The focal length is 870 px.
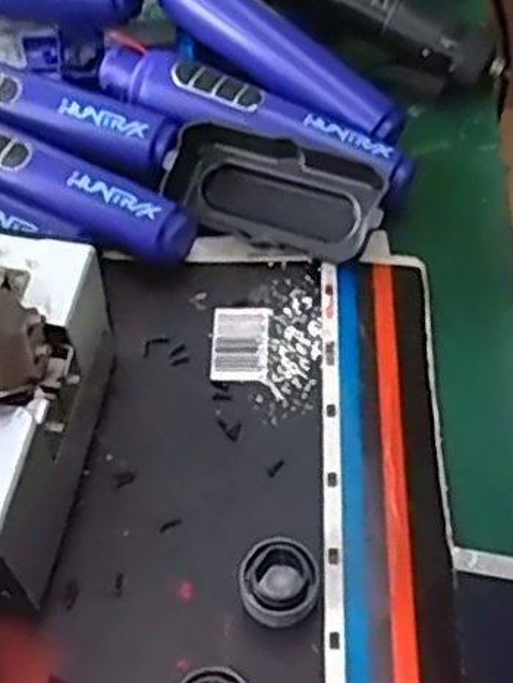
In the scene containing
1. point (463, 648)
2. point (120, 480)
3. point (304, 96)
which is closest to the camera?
point (463, 648)

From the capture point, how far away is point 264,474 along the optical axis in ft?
1.22

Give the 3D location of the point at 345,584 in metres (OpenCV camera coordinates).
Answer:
(0.035, 0.096, 0.345)

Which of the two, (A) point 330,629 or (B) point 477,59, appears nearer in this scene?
(A) point 330,629

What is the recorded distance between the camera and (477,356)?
1.326ft

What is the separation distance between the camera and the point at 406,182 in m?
0.44

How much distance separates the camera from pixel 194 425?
38.5 cm

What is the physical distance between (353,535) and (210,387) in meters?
0.09

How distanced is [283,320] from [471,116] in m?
0.18

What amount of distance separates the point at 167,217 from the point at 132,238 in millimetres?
19

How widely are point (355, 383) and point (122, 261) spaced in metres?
0.13

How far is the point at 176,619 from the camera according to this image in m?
0.34

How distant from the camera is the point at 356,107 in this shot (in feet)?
1.52

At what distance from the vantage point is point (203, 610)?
344 millimetres

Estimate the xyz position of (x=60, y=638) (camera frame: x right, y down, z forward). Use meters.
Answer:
(-0.075, 0.114, 0.339)

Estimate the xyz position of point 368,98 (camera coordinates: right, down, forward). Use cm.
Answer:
(6.0, -13.0, 46.4)

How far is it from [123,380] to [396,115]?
20.2 centimetres

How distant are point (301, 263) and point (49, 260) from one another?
136 mm

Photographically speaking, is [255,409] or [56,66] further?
[56,66]

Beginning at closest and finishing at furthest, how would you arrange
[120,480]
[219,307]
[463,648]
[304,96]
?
[463,648] → [120,480] → [219,307] → [304,96]

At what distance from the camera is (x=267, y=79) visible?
1.575 feet

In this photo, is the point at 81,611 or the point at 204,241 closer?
the point at 81,611

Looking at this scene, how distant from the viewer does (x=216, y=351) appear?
0.41m
